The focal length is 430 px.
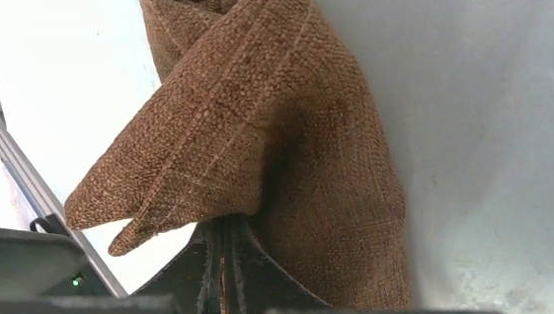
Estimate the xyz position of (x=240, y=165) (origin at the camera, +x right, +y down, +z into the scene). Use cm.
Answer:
(-0.9, 0.2, 10.1)

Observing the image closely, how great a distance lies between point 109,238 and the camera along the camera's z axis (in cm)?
33.1

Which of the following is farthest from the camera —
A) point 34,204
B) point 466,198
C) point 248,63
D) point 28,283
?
point 34,204

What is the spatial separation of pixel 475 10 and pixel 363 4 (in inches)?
1.06

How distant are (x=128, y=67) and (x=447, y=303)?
17.4 centimetres

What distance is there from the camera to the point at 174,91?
0.090 metres

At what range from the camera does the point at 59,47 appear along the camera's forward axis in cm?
27.1

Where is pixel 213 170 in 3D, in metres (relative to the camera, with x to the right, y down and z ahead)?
(-0.015, 0.003, 0.097)

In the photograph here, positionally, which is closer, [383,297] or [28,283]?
[383,297]

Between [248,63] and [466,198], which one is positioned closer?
[248,63]

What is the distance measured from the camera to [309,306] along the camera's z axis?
77 millimetres

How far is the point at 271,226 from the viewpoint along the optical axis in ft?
0.406

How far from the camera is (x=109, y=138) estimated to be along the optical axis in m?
0.259

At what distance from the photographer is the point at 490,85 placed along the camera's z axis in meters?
0.097

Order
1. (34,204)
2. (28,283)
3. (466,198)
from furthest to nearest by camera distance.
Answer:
(34,204) → (28,283) → (466,198)

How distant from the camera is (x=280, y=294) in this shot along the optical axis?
0.079 m

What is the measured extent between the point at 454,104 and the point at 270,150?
4.4 cm

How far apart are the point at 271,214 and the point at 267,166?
1.8cm

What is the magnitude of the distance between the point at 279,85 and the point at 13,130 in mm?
480

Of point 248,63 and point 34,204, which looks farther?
point 34,204

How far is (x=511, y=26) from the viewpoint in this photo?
9.1cm

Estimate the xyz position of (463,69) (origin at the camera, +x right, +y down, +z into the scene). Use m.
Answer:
(0.041, -0.019, 0.100)

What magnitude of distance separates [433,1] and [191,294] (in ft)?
0.268
